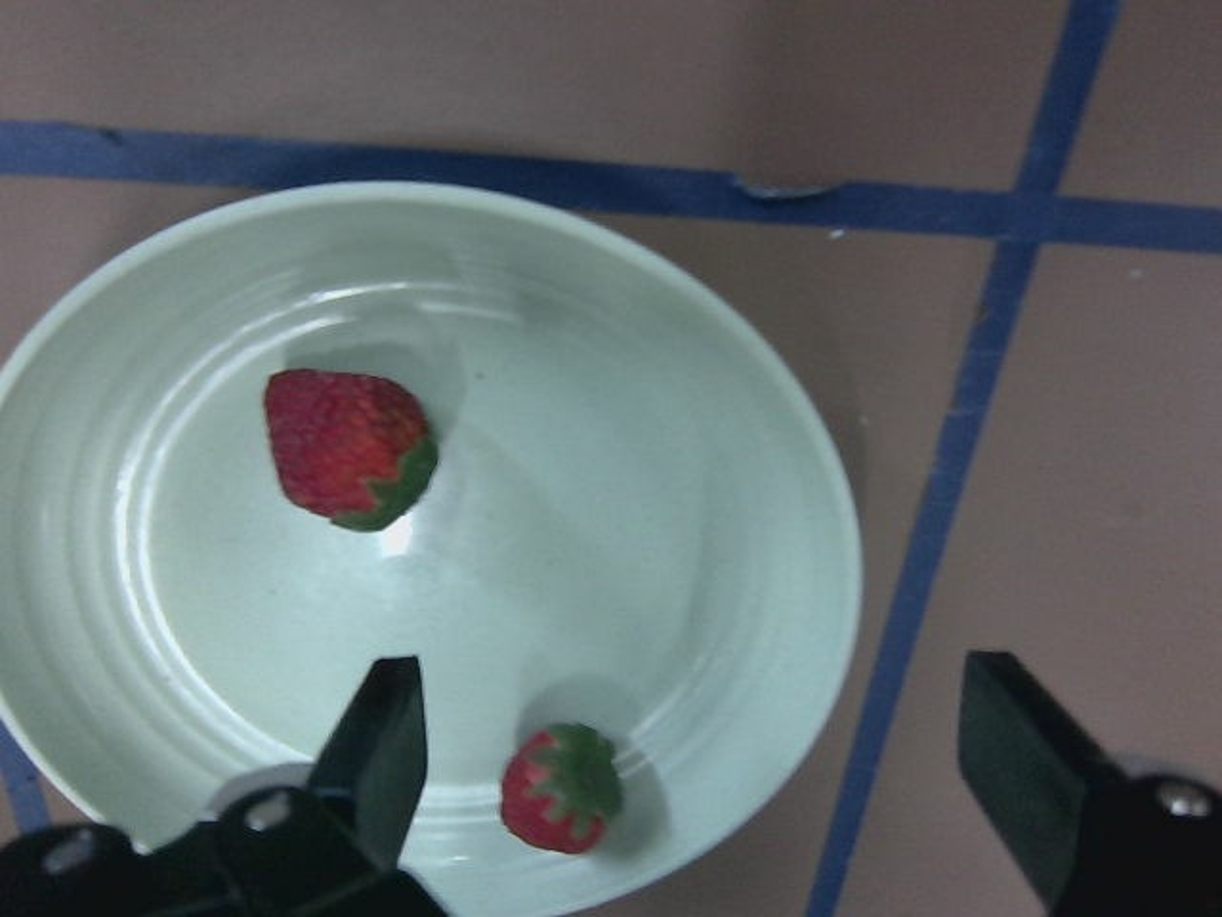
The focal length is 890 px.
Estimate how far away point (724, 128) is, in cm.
17.8
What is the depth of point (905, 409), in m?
0.208
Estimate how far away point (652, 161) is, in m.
0.180
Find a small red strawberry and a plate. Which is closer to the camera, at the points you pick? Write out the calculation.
Small red strawberry: at (354, 449), depth ≈ 17.9 cm
Plate: at (625, 558), depth ≈ 21.7 cm
Comparison: 17.9 < 21.7
Closer: small red strawberry
